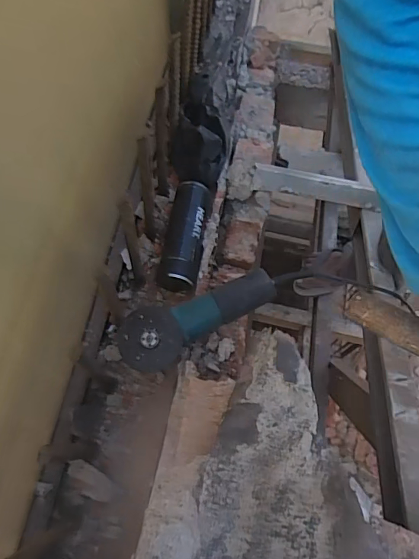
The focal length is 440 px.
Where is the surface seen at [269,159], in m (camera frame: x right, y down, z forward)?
(0.141, -0.281, 1.020)

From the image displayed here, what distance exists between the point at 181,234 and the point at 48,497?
1.617 ft

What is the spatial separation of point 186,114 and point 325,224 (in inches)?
21.81

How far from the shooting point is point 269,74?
1.32m

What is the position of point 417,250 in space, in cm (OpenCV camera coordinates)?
(14.1, -2.0, 29.9)

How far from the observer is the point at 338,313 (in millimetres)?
1148

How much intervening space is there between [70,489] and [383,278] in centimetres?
63.4

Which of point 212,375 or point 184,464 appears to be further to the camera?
point 212,375

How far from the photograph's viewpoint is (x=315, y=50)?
1.95 meters

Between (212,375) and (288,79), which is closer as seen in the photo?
(212,375)

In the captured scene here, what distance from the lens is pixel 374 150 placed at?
29.5 centimetres

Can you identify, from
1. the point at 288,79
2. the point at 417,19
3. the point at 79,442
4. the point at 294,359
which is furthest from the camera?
the point at 288,79

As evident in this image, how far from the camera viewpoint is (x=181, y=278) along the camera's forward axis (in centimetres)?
80.0

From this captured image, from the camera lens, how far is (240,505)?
0.45 meters

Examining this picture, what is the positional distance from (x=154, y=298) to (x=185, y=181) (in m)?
0.24

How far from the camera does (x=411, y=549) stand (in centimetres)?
45.0

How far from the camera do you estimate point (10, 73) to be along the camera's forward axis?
116.8 centimetres

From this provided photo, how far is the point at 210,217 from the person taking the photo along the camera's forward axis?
2.907 feet

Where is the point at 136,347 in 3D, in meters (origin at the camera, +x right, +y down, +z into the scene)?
(-0.118, 0.109, 0.716)

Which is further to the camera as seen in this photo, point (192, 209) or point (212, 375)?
point (192, 209)

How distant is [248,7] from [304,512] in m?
1.35

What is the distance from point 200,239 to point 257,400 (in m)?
0.42

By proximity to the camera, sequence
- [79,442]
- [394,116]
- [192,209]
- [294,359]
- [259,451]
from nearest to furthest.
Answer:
[394,116], [259,451], [294,359], [79,442], [192,209]
